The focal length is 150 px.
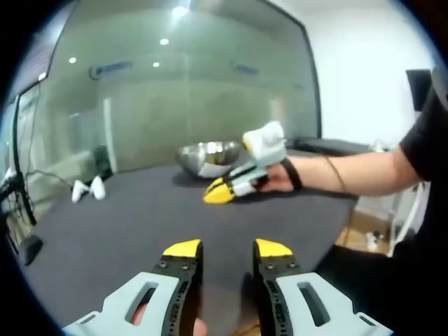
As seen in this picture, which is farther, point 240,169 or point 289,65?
point 289,65

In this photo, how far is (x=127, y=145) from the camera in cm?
60.1

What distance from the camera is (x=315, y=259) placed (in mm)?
132

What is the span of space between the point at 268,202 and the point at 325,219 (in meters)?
0.12

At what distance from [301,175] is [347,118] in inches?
54.78

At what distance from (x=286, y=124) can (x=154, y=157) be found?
38.78 inches

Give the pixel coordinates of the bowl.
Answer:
(208, 157)

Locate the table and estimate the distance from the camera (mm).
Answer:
[118, 231], 195 mm

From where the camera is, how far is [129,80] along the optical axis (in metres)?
0.51

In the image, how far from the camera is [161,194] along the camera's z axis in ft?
1.14

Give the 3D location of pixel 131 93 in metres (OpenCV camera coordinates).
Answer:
(-0.473, -0.368, 0.535)

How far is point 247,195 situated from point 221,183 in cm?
6.3

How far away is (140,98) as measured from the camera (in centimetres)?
56.7

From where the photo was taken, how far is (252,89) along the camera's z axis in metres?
0.87

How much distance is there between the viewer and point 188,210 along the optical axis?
272mm

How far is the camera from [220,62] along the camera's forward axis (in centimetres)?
71.4

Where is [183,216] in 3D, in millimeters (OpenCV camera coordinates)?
(-82, 85, 252)

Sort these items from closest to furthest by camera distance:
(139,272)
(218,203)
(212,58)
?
(139,272)
(218,203)
(212,58)
